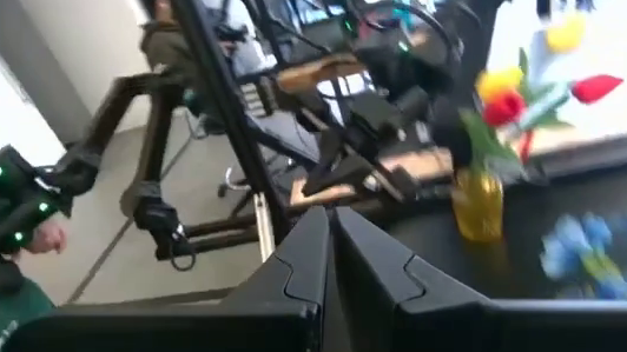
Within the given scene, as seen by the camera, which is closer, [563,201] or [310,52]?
[563,201]

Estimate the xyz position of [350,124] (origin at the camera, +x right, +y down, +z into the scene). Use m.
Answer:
(0.043, -0.061, 0.449)

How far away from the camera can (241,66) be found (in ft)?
6.116

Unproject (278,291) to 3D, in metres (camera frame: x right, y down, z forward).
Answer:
(-0.006, 0.018, 0.062)

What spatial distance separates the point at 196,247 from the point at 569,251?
26.63 inches

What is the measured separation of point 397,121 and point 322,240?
1.190ft

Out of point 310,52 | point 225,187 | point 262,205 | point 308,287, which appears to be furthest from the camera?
point 225,187

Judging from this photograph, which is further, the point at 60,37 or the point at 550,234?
the point at 60,37

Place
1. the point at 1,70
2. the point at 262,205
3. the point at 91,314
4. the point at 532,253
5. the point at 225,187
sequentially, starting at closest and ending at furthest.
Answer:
1. the point at 91,314
2. the point at 532,253
3. the point at 262,205
4. the point at 225,187
5. the point at 1,70

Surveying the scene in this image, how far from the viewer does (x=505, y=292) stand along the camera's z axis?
52.0 cm

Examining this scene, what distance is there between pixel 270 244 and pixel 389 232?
20.9 cm

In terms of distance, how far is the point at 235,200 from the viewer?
248.4 cm

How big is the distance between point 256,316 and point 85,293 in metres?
2.578

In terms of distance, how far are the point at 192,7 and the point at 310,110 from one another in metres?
0.224

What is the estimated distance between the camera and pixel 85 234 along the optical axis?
109.59 inches

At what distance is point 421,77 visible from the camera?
0.476m

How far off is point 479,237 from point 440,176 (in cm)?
15.8

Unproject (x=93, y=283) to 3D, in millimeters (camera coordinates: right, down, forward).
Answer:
(-1297, 631, 2227)

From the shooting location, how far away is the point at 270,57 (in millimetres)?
1824

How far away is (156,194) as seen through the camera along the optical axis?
0.761 meters

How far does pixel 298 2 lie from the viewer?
261.3 centimetres

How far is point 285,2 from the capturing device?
2.666 metres

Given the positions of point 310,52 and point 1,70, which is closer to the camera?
point 310,52
